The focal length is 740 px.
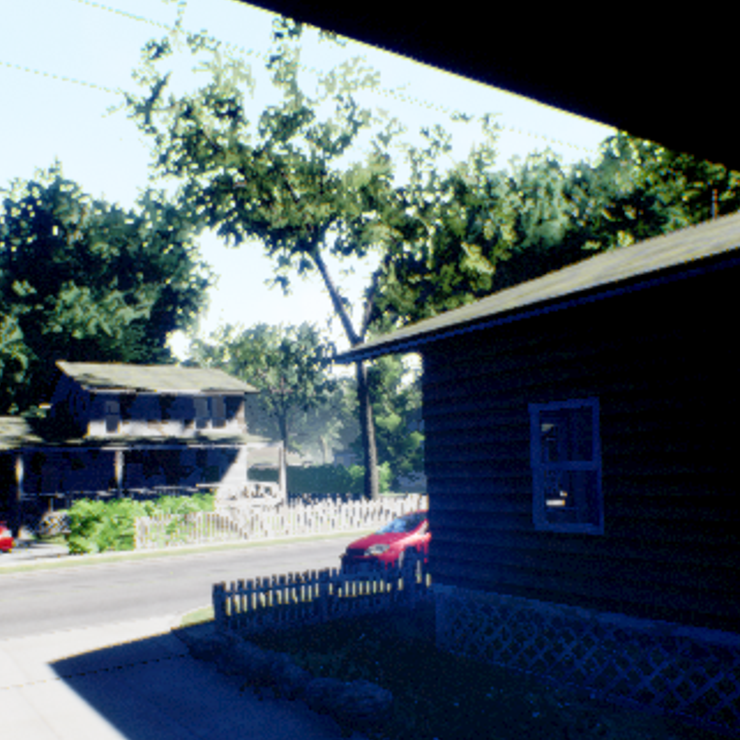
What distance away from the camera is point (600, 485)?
8.55m

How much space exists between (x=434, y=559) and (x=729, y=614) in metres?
4.41

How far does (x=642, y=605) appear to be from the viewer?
8.01 m

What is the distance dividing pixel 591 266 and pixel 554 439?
54102 mm

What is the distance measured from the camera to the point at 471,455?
33.7 feet

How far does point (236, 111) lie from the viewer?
32.3m

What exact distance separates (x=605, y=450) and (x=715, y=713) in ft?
9.73

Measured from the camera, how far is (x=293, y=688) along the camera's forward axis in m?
8.64

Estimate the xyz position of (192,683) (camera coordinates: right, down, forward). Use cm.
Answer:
(-242, 430, 944)

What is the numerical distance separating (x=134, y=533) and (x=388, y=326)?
49379 mm

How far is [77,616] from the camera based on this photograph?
14247 millimetres

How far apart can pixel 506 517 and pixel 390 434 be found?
63.4m

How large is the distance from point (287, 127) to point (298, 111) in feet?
5.11

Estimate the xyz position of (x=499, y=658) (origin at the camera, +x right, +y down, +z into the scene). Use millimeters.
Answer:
(1762, 3989, 9758)

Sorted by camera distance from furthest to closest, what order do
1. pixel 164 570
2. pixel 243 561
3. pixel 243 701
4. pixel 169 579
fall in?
pixel 243 561 > pixel 164 570 > pixel 169 579 > pixel 243 701

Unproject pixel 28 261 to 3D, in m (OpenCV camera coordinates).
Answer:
(-30.34, -9.15, 65.71)

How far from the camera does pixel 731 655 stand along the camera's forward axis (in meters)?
7.29

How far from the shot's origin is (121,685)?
942 centimetres

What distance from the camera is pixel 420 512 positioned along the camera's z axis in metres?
18.7

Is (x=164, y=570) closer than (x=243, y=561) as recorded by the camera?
Yes

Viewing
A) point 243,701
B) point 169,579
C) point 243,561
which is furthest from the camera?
point 243,561
